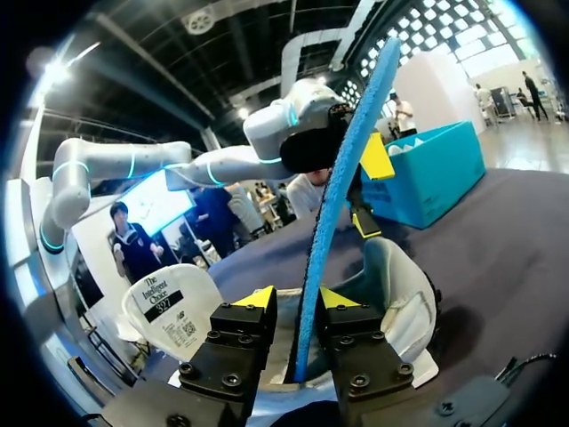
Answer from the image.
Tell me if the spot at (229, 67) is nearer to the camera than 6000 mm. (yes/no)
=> Yes
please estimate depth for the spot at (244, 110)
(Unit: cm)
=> Depth: 571.5 cm.
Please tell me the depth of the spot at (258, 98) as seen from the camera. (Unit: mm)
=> It's about 5500 mm away.
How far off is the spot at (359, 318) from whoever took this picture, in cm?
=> The camera is 7.3 cm from the spot at (359, 318).
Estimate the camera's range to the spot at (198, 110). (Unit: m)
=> Roughly 4.709 m.
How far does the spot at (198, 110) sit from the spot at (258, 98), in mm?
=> approx 2112 mm
